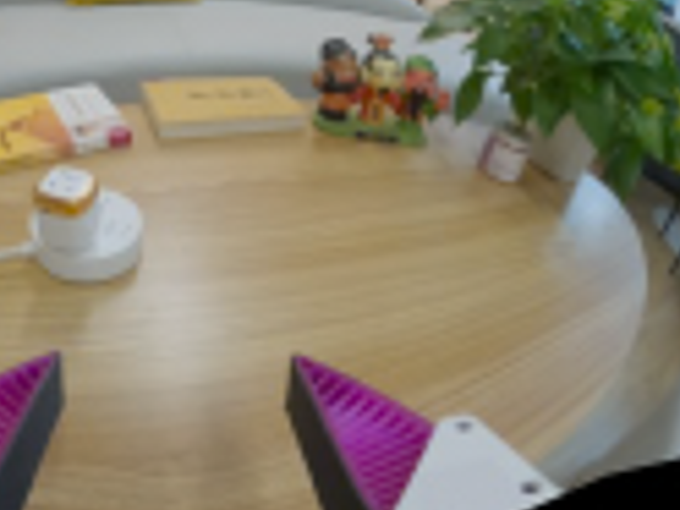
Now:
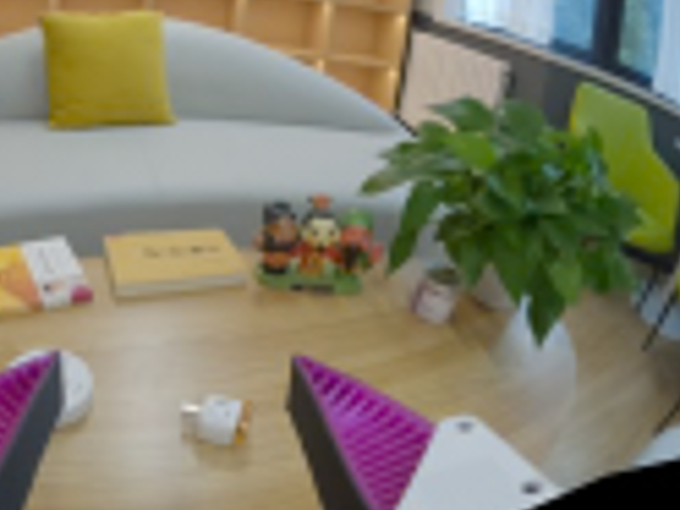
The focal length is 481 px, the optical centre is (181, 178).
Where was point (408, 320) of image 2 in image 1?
[477, 177]
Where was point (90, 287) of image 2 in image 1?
[129, 129]
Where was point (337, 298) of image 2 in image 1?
[401, 149]
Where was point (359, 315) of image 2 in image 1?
[428, 167]
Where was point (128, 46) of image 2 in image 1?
out of view
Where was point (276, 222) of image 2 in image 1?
[337, 58]
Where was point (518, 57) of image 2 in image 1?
out of view
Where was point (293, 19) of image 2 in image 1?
out of view
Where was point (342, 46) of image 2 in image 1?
out of view
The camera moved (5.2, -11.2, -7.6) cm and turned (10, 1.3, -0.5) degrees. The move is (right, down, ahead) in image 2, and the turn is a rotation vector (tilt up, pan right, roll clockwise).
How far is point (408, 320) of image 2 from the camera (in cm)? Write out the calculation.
In image 1: (477, 177)
Lens distortion: too large to triangulate
Depth ≈ 64.3 cm
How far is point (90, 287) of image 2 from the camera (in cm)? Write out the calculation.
In image 1: (129, 129)
Lens distortion: small
Without the rotation = (129, 129) rotated by (-10, -1.3, 0.5) degrees = (118, 213)
Shift in y = 213 - 287 = -74 px
Pixels from centre = 213 - 178 = 35 px
Depth = (focal length · move down - pixels from centre · move ahead) / shift = (481 · (-11.2) - 35 · (-7.6)) / (-74) = (-5387.2 - (-266)) / (-74) = -5121.2 / (-74) = 69.2 cm
